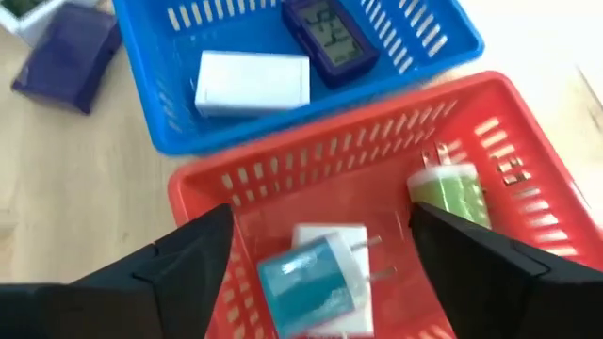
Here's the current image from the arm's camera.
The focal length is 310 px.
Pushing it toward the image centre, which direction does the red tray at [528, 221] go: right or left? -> Left
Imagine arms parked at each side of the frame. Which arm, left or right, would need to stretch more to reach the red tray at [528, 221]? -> Left
